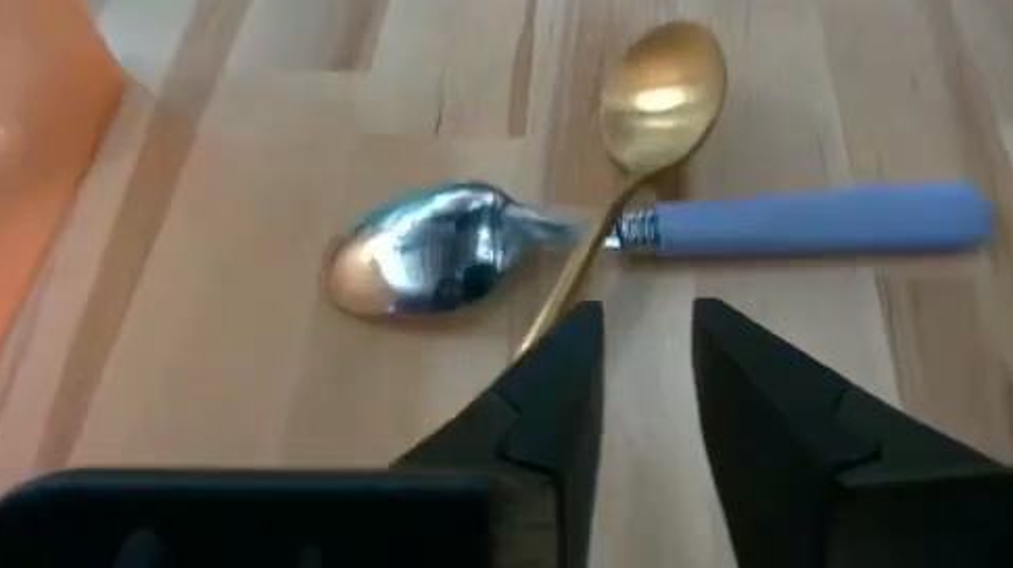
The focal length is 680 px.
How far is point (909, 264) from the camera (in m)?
0.17
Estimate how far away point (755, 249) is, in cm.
16.4
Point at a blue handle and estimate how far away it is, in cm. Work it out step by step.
Location: (930, 218)
Endpoints: (658, 222), (992, 217)
Apparent size = √((992 − 658)² + (222 − 217)²) = 334 px
Real size ≈ 8.4 cm
Depth = focal length × real size ÷ apparent size = 680 × 8.4 ÷ 334 = 17.1 cm
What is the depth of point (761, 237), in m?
0.16
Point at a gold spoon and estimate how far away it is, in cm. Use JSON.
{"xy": [661, 101], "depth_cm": 17.4}
